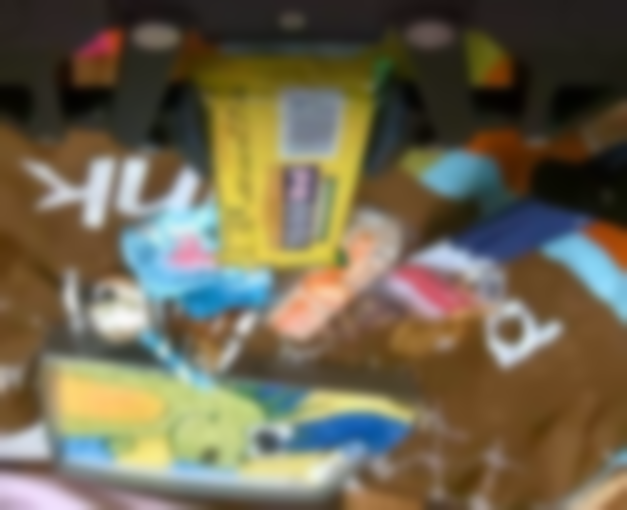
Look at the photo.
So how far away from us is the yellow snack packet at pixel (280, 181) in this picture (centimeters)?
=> About 13.7 centimeters.
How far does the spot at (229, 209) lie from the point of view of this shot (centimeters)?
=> About 14.6 centimeters.
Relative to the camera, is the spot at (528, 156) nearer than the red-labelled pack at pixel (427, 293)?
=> Yes.
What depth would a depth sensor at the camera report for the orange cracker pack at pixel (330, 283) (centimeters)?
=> About 28.2 centimeters.
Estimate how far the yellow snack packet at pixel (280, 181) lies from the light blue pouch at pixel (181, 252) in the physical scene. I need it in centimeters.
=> About 16.3 centimeters.
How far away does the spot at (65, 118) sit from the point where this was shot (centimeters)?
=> About 8.0 centimeters.
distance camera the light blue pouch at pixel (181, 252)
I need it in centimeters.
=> About 28.1 centimeters.
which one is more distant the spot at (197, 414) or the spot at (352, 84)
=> The spot at (197, 414).
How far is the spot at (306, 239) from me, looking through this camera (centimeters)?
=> About 16.3 centimeters.
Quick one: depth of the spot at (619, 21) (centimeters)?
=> About 4.7 centimeters.
